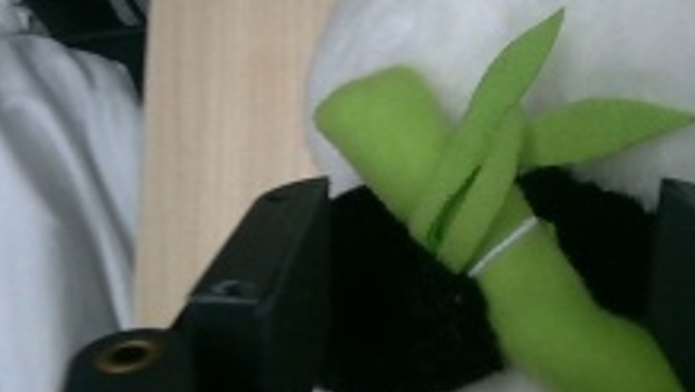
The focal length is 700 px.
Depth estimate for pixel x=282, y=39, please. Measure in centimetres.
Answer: about 24.2 cm
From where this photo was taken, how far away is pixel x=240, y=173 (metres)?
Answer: about 0.232 m
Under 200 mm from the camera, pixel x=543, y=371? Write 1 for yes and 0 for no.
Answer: 1
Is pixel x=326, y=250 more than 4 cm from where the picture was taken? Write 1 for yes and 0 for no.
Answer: 1
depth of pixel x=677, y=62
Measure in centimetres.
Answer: about 10.5 cm
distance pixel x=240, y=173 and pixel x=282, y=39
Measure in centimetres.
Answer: about 4.9 cm
